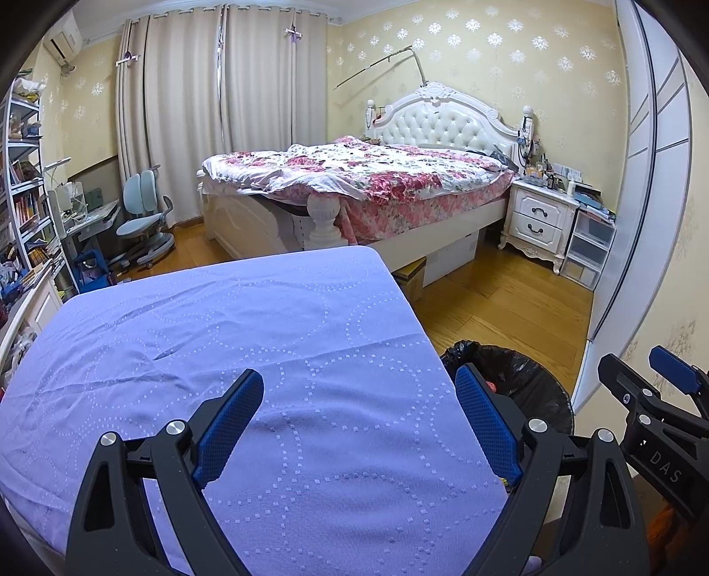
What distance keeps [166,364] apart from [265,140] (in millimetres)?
3052

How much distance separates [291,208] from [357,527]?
0.818 meters

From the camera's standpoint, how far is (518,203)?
1610mm

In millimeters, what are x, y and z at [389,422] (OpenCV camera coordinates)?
(28, 105, 211)

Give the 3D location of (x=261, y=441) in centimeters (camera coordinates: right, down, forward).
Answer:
(-7.9, 12.0, 19.6)

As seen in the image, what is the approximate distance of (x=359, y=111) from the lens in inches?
110.44

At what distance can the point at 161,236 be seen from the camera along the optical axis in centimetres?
198.5

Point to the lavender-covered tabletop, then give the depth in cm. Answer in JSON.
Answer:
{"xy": [222, 337], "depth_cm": 30.2}

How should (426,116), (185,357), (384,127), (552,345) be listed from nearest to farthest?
(185,357) < (552,345) < (426,116) < (384,127)

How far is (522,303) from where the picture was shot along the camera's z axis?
1.319 meters

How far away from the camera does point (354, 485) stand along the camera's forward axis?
0.166 meters

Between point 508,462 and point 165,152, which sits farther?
point 165,152

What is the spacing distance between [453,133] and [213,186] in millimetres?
2056

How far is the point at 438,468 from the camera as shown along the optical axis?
173 millimetres

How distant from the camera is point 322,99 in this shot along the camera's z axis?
8.959 ft

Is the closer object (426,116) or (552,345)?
(552,345)

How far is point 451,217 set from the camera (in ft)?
4.085

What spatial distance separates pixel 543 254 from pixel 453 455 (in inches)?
77.87
